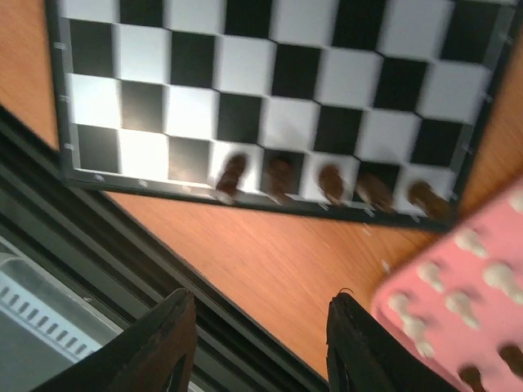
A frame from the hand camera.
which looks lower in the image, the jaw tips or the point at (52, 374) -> The point at (52, 374)
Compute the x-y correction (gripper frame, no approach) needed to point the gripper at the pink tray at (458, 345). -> Right: 0.167 m / down: 0.163 m
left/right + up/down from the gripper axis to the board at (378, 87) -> Right: 0.067 m / up: 0.047 m
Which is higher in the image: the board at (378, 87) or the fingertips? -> The board at (378, 87)
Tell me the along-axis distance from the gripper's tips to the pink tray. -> 0.122 m
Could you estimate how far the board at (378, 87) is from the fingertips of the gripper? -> 0.154 m
